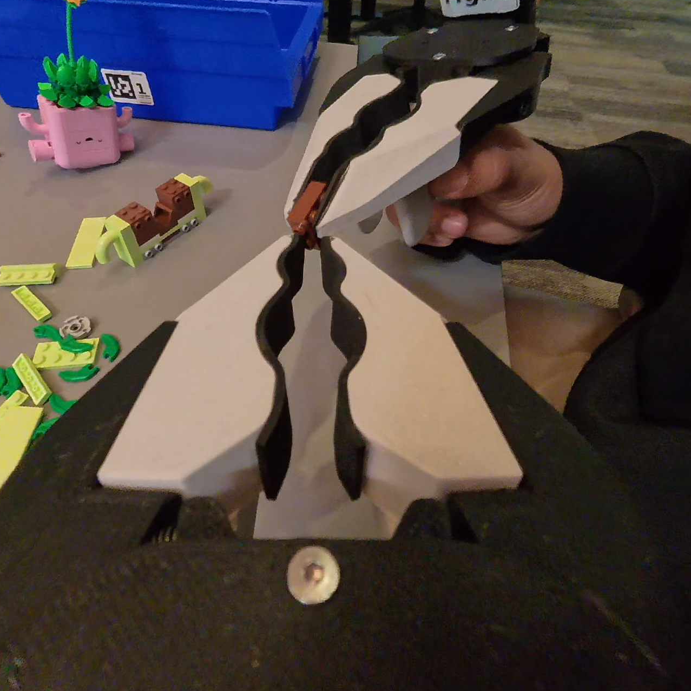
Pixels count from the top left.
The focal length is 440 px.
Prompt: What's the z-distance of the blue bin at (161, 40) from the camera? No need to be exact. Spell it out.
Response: Three hundred one millimetres.

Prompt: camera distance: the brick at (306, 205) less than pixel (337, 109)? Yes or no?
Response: Yes.

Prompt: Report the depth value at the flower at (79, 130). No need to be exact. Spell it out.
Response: Two hundred ninety-two millimetres.

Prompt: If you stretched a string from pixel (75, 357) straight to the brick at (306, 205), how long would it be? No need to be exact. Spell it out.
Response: One hundred sixty-six millimetres.

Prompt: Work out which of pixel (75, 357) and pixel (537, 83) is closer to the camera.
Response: Pixel (537, 83).

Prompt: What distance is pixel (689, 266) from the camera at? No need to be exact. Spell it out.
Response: Two hundred three millimetres.

